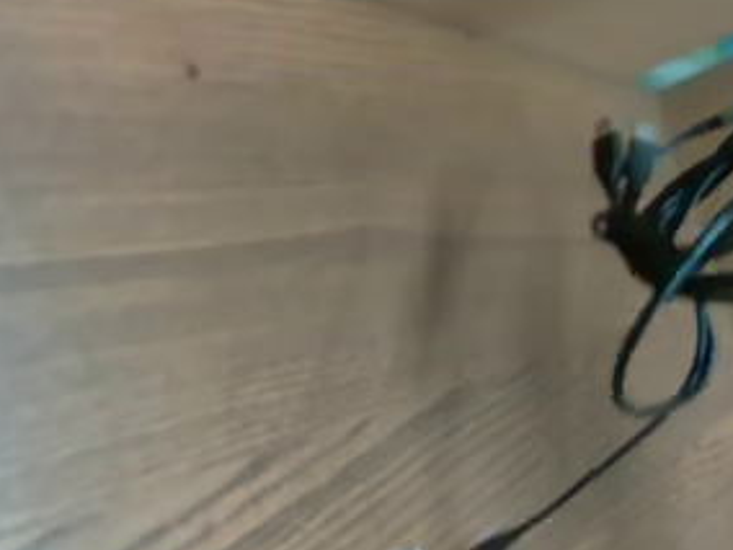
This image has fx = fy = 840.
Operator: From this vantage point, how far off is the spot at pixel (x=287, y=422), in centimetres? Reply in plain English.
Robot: In this image, the depth of the spot at pixel (x=287, y=422) is roughly 37.8 centimetres.
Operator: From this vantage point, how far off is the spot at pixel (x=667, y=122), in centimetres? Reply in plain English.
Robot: In this image, the depth of the spot at pixel (x=667, y=122) is roughly 98.8 centimetres.
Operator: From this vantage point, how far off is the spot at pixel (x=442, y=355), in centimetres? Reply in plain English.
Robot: In this image, the depth of the spot at pixel (x=442, y=355) is roughly 48.6 centimetres.
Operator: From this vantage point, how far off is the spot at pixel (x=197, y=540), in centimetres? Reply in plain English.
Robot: In this image, the depth of the spot at pixel (x=197, y=540) is roughly 32.0 centimetres.
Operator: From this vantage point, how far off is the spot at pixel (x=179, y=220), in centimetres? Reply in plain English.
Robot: In this image, the depth of the spot at pixel (x=179, y=220) is roughly 36.8 centimetres.
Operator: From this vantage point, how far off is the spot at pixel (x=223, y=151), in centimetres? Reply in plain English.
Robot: In this image, the depth of the spot at pixel (x=223, y=151) is roughly 40.3 centimetres.
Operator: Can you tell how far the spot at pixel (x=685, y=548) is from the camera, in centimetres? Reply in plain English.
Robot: The estimated depth of the spot at pixel (x=685, y=548) from the camera is 65.9 centimetres.
